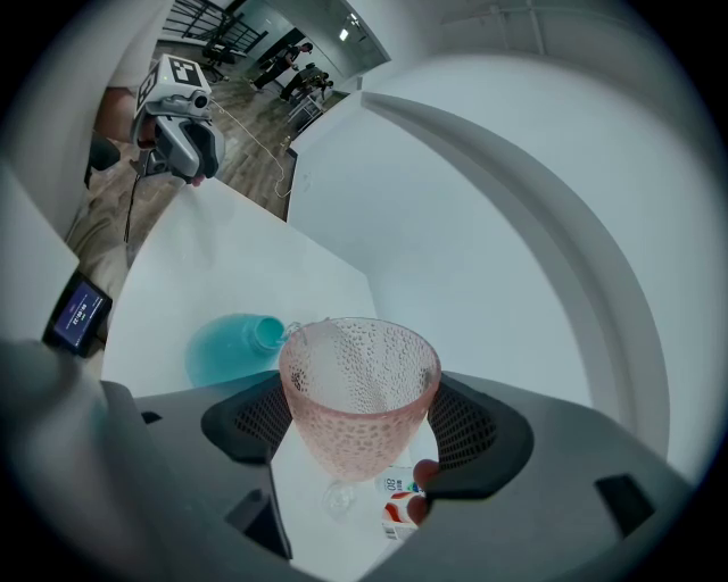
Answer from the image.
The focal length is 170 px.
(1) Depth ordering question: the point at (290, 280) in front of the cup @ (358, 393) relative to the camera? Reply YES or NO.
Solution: NO
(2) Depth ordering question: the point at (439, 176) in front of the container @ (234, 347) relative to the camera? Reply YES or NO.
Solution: NO
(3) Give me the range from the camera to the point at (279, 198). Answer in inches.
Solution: 64.9in
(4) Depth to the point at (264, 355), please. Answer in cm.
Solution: 10.8cm
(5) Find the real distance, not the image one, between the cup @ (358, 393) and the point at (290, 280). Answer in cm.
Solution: 28.9cm
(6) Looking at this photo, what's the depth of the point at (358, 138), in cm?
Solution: 137.4cm
